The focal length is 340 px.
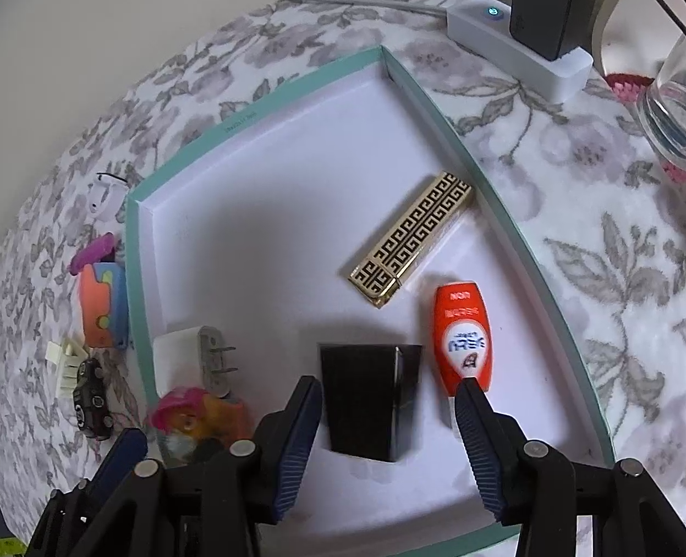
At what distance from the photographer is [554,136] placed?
0.567 ft

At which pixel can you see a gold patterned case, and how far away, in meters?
(411,237), 0.165 meters

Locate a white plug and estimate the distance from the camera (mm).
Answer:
[185,353], 176 mm

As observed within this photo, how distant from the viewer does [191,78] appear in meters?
0.31

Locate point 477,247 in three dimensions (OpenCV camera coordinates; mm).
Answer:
(71, -17, 169)

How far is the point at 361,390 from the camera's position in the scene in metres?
0.14

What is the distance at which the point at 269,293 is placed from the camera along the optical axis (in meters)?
0.20

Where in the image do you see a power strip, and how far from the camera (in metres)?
(518,49), 0.169 metres

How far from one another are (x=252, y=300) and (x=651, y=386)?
24.0cm

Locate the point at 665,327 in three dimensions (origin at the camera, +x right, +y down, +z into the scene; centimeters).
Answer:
(18.0, 2.6, 12.4)

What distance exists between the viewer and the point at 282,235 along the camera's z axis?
207mm

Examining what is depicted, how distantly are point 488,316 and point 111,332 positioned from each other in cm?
27.0

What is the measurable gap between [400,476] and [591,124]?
0.25 m

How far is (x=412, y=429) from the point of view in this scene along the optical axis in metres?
0.14

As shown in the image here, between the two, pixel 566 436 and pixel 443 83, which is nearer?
pixel 566 436

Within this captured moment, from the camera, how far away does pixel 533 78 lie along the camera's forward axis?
17.8 centimetres

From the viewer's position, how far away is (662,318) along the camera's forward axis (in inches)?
4.95

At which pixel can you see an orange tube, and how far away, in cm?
(460, 332), 14.1 cm

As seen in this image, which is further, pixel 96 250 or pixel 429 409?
pixel 96 250

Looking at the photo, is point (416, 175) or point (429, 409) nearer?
point (429, 409)

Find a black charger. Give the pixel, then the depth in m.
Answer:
(370, 397), 0.134 m

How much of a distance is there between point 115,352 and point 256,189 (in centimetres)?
18.4
